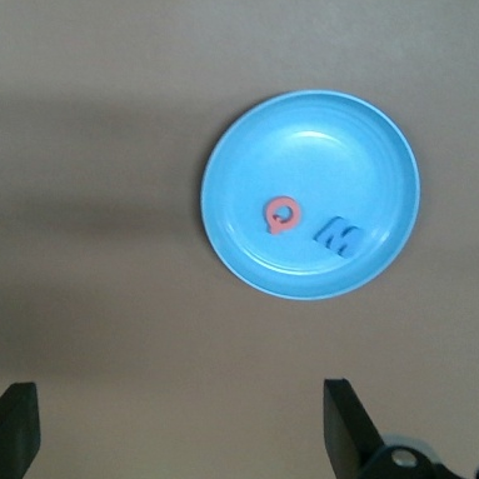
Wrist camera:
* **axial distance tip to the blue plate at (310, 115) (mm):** 286
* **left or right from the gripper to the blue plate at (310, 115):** right
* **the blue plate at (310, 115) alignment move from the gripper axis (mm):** 101 to the right, 113 up
